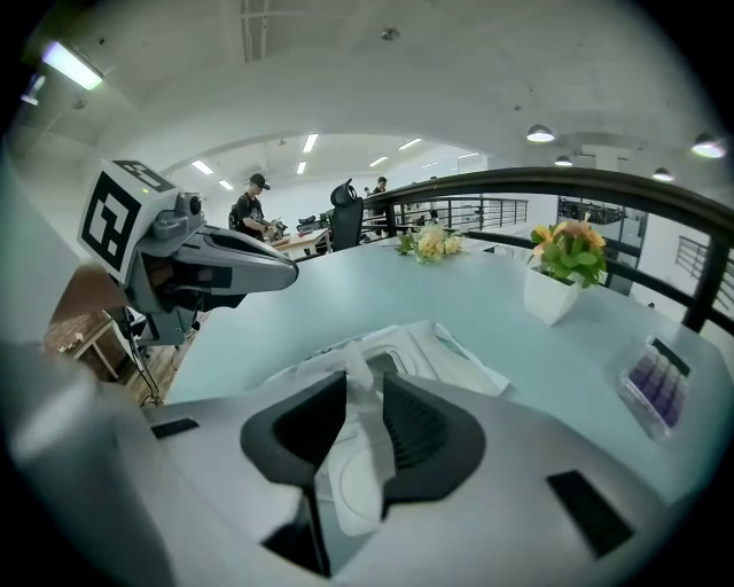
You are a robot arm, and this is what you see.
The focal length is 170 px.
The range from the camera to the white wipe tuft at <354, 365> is 12.8 centimeters.
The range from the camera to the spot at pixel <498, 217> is 403.7 centimeters.
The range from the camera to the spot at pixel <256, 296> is 41.9 centimeters.
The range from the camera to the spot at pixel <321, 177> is 489.8 centimeters.
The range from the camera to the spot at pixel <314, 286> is 42.1 centimeters.
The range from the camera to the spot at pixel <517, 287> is 26.4 centimeters.
